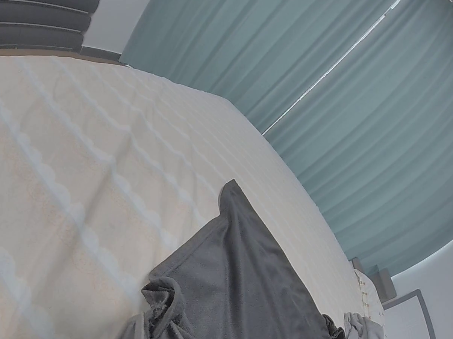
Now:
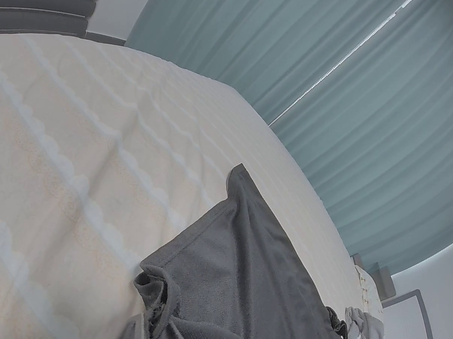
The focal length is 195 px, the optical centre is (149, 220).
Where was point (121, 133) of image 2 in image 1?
[115, 157]
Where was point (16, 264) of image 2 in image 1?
[20, 289]
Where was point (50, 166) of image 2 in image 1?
[48, 195]
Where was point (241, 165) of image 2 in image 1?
[232, 181]
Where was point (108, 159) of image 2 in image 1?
[103, 185]
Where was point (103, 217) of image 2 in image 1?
[99, 242]
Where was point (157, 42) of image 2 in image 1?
[152, 56]
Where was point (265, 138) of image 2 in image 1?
[258, 149]
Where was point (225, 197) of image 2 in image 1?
[217, 214]
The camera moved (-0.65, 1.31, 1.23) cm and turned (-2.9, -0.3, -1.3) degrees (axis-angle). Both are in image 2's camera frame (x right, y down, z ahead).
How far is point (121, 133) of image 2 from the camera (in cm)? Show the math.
Same point in image 1: (115, 157)
Lens distortion: too large to triangulate
Depth: about 22.7 cm
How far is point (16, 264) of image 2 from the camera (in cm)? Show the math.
Same point in image 1: (20, 289)
Lens distortion: too large to triangulate
Depth: about 11.4 cm
